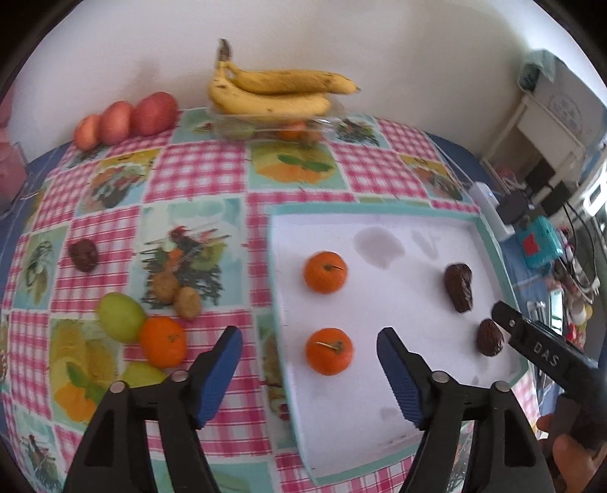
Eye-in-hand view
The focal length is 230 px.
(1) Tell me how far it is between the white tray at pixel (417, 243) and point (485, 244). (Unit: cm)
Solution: 12.3
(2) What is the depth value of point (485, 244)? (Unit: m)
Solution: 0.260
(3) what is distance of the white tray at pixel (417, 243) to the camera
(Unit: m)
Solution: 0.253
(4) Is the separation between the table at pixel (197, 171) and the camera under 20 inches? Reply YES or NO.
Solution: YES
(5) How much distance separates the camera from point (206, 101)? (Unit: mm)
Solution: 322
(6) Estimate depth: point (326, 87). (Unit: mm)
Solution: 258
